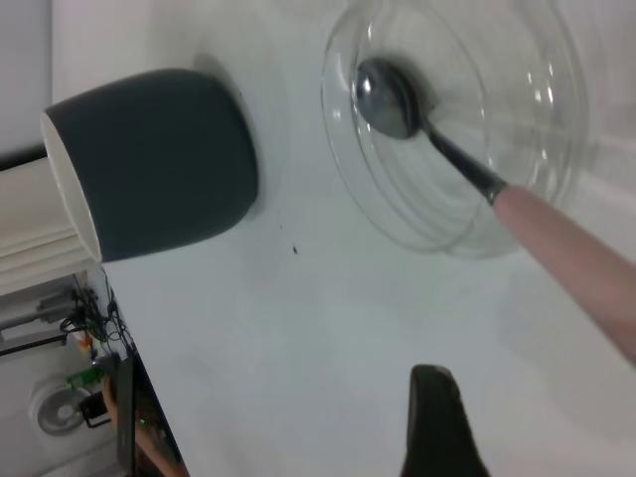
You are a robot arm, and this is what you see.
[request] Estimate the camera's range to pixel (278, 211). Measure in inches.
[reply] 12.7 in.
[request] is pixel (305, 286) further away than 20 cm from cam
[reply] Yes.
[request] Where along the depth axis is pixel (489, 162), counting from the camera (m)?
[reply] 0.183 m.
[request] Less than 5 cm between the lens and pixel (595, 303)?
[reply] No.
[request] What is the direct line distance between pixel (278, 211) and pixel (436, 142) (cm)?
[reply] 14.3 cm.
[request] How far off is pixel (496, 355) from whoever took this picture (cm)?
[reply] 21.2 cm.
